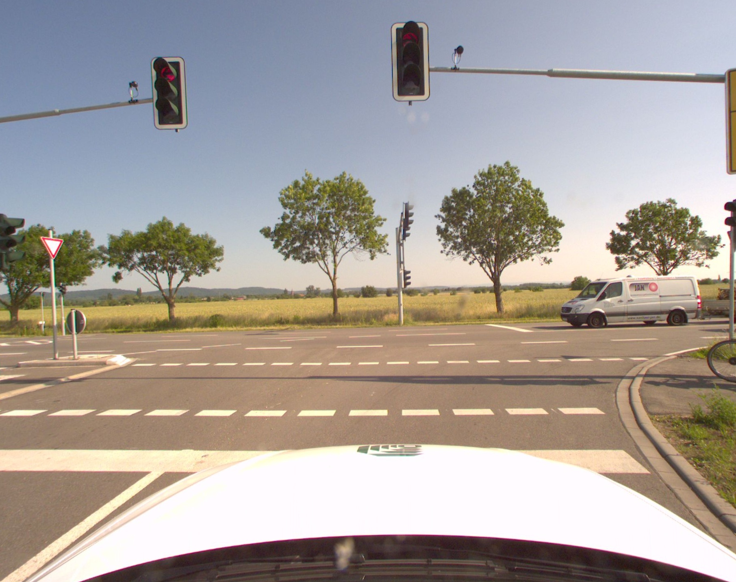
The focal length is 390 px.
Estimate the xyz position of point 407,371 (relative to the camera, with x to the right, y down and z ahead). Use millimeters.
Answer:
(825, 1637, 8127)

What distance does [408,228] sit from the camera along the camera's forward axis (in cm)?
1909

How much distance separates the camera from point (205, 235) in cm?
3685

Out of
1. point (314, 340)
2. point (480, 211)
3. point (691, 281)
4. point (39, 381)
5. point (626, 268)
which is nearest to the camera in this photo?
point (39, 381)

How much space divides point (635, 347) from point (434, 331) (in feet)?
28.8

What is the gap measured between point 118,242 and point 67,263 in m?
6.87

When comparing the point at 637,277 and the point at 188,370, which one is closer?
the point at 188,370

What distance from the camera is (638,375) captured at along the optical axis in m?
6.92

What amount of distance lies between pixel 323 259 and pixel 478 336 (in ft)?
66.2

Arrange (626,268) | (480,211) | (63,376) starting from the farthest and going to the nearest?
(626,268)
(480,211)
(63,376)

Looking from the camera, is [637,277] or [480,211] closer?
[637,277]

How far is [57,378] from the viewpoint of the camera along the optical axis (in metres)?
8.09

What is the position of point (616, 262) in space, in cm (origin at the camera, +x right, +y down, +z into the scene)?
(2302, -256, 3555)

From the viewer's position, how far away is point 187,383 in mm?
7342

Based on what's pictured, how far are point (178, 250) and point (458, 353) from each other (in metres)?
30.5

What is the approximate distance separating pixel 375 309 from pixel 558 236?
61.9 feet

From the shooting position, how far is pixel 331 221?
36.6 m

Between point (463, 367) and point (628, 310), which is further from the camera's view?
point (628, 310)

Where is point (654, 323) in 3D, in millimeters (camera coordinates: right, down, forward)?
(13720, 1543, 18225)

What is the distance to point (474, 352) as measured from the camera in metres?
10.5

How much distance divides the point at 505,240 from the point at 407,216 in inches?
615

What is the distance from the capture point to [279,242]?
3204 cm

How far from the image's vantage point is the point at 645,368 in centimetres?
748
